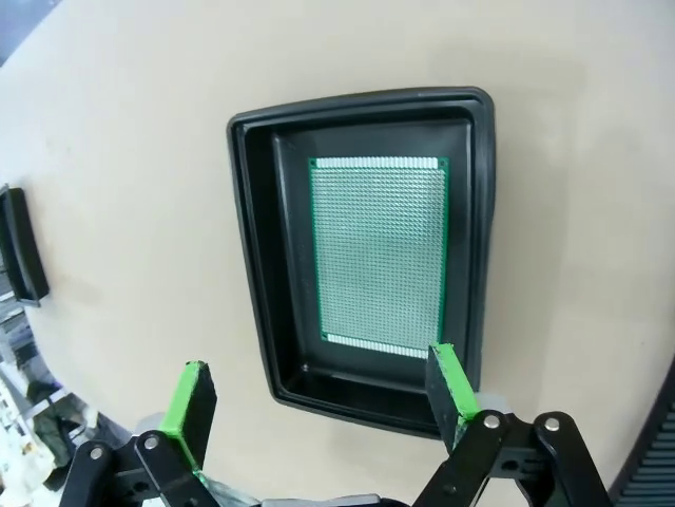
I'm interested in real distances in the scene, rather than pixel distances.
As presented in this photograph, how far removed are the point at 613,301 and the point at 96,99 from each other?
428 millimetres

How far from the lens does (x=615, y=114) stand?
0.459 feet

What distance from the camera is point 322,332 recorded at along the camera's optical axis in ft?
0.83

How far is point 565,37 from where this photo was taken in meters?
0.14

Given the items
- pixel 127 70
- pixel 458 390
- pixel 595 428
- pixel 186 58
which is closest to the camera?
pixel 458 390

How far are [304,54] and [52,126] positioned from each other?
1.119ft

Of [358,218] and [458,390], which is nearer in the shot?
[458,390]

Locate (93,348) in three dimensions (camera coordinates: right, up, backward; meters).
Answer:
(-0.331, -0.115, -0.432)

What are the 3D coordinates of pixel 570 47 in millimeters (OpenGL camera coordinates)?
(111, 103, -139)

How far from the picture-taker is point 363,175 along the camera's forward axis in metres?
0.21

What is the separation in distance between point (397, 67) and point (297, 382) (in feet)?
0.69

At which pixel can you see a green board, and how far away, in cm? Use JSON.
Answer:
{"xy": [380, 255], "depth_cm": 21.6}

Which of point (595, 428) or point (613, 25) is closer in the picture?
point (613, 25)

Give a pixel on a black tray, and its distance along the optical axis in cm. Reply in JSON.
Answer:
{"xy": [254, 265], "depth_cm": 22.2}

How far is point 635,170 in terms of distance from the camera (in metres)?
0.14

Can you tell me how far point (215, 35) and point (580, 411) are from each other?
33.9 cm

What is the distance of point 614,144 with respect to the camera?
0.14 metres

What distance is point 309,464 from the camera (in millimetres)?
312

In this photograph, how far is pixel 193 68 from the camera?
0.753ft
